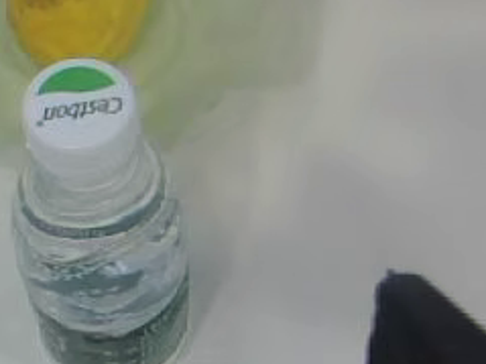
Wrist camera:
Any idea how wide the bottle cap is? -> 3.0cm
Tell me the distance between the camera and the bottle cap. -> 26.9cm
